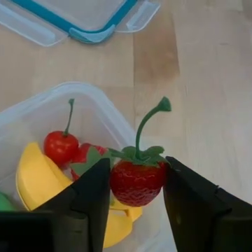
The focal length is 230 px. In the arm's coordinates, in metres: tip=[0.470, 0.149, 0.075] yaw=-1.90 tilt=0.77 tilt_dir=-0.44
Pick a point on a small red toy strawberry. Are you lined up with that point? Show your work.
Small red toy strawberry: pixel (136, 180)
Spot straight below the gripper: (137, 167)
Gap right in the picture ≈ -0.002 m
Gap up in the picture ≈ -0.008 m
Picture right, in the arm's axes = (cos(yaw), sin(yaw)) = (cos(-1.90), sin(-1.90)) = (-0.323, -0.946)
Picture up, in the arm's axes = (-sin(yaw), cos(yaw)) = (0.946, -0.323)
Move = gap right × picture right + gap up × picture up = -0.002 × (-0.323, -0.946) + (-0.008) × (0.946, -0.323) = (-0.007, 0.004) m
New position = tip + move = (0.470, 0.149) + (-0.007, 0.004) = (0.463, 0.153) m
Distance to move = √((-0.007)² + 0.004²) = 0.008 m
Lined up (within 0.02 m)? 0.008 < 0.02, so yes
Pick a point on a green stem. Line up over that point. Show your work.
Green stem: pixel (68, 124)
Spot straight below the gripper: (137, 167)
Gap right in the picture ≈ -0.040 m
Gap up in the picture ≈ 0.044 m
Picture right, in the arm's axes = (cos(yaw), sin(yaw)) = (cos(-1.90), sin(-1.90)) = (-0.323, -0.946)
Picture up, in the arm's axes = (-sin(yaw), cos(yaw)) = (0.946, -0.323)
Move = gap right × picture right + gap up × picture up = -0.040 × (-0.323, -0.946) + 0.044 × (0.946, -0.323) = (0.055, 0.024) m
New position = tip + move = (0.470, 0.149) + (0.055, 0.024) = (0.525, 0.173) m
Distance to move = √(0.055² + 0.024²) = 0.060 m
Lined up already (within 0.02 m)? 0.060 ≥ 0.02, so no
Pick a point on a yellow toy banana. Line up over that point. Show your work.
Yellow toy banana: pixel (41, 183)
Spot straight below the gripper: (137, 167)
Gap right in the picture ≈ -0.052 m
Gap up in the picture ≈ -0.001 m
Picture right, in the arm's axes = (cos(yaw), sin(yaw)) = (cos(-1.90), sin(-1.90)) = (-0.323, -0.946)
Picture up, in the arm's axes = (-sin(yaw), cos(yaw)) = (0.946, -0.323)
Move = gap right × picture right + gap up × picture up = -0.052 × (-0.323, -0.946) + (-0.001) × (0.946, -0.323) = (0.016, 0.050) m
New position = tip + move = (0.470, 0.149) + (0.016, 0.050) = (0.486, 0.199) m
Distance to move = √(0.016² + 0.050²) = 0.052 m
Lined up already (within 0.02 m)? 0.052 ≥ 0.02, so no
